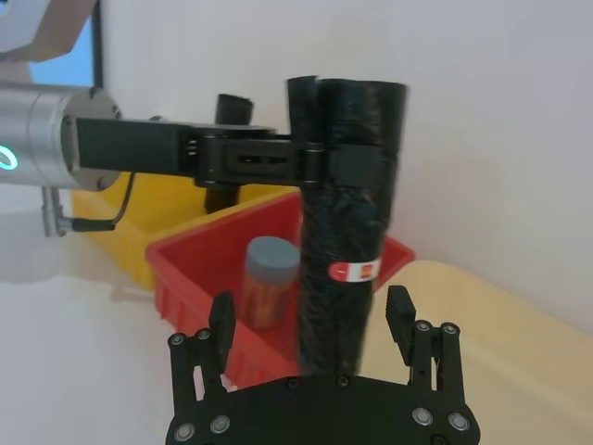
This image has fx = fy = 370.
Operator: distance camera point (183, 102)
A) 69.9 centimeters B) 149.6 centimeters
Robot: A) 69.9 centimeters
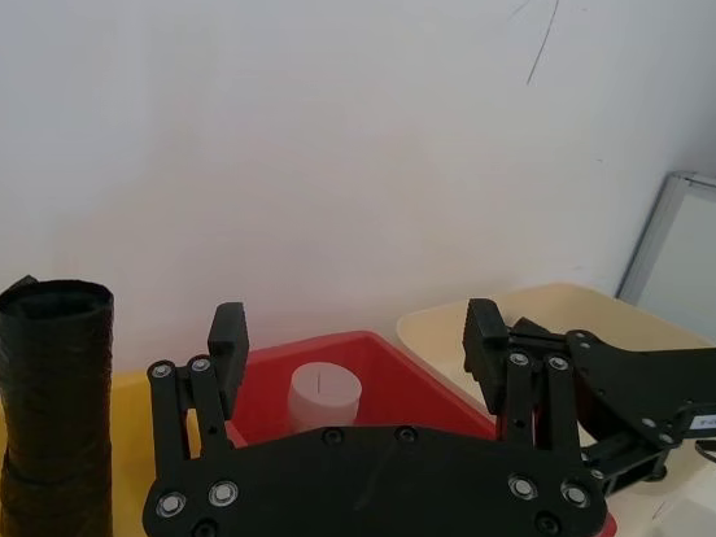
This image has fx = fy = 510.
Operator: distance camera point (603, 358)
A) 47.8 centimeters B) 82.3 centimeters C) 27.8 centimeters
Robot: C) 27.8 centimeters
